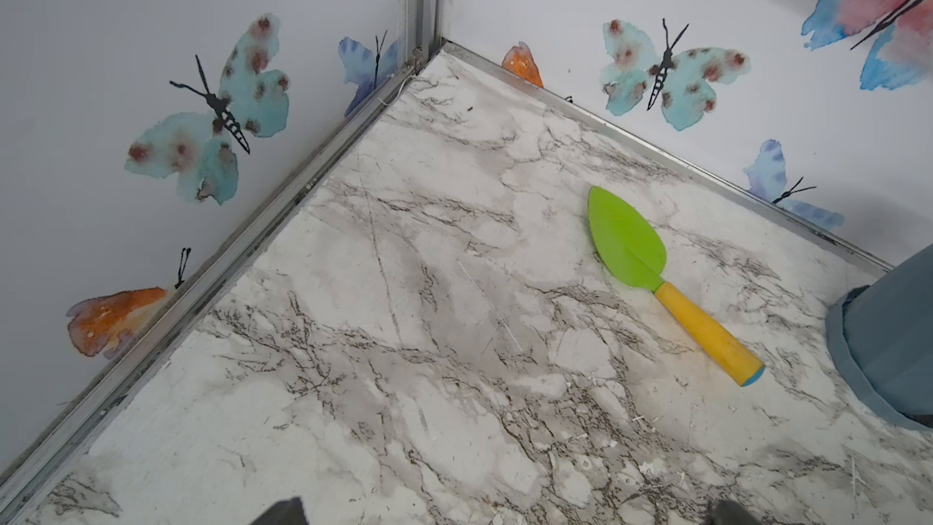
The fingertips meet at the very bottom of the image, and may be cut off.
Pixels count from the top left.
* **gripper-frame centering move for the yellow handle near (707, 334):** 18 cm right / 10 cm down
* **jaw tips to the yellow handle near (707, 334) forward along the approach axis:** 23 cm
